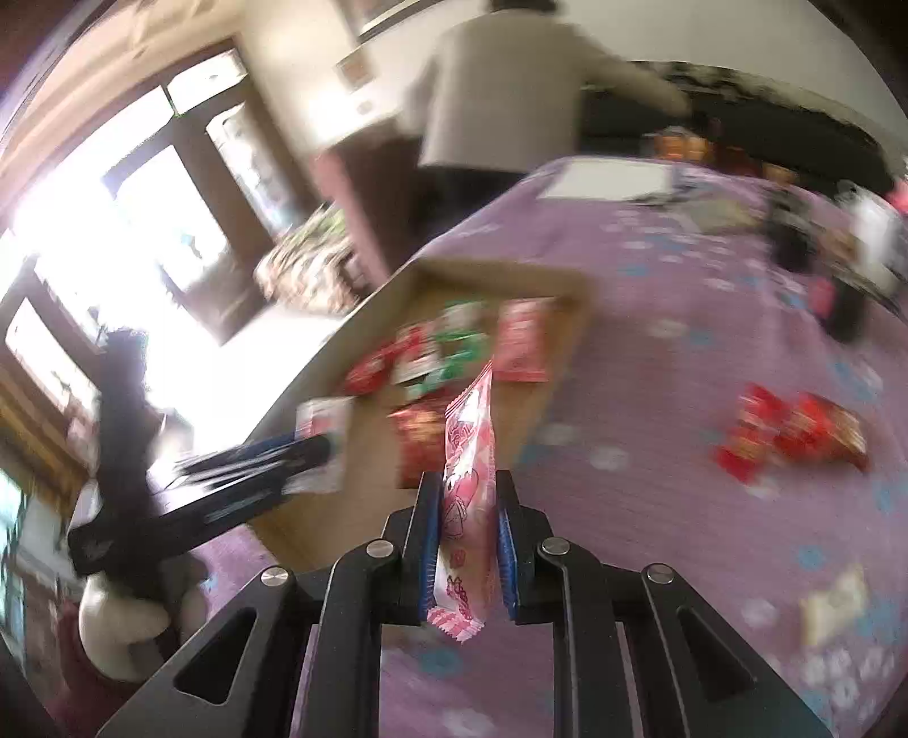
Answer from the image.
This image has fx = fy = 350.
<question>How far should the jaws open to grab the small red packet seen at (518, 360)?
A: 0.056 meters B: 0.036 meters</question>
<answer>B: 0.036 meters</answer>
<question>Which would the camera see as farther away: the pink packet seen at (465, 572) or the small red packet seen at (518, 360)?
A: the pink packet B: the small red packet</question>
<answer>B: the small red packet</answer>
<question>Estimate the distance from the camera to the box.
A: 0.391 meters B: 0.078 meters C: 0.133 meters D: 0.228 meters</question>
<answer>D: 0.228 meters</answer>
